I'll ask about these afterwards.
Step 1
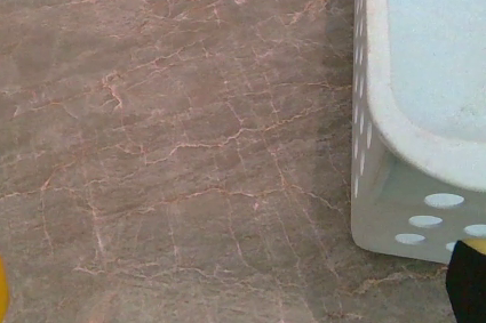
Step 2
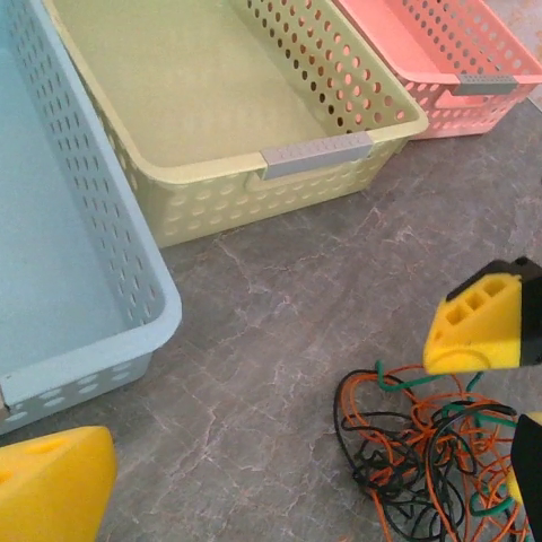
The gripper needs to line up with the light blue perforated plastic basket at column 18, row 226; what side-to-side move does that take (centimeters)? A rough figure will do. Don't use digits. Seventeen centimetres to the left.
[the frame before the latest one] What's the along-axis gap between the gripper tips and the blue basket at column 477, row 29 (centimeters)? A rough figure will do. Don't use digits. Fourteen centimetres.
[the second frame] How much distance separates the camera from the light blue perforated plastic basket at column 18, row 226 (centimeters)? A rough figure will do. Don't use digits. Twenty-five centimetres.
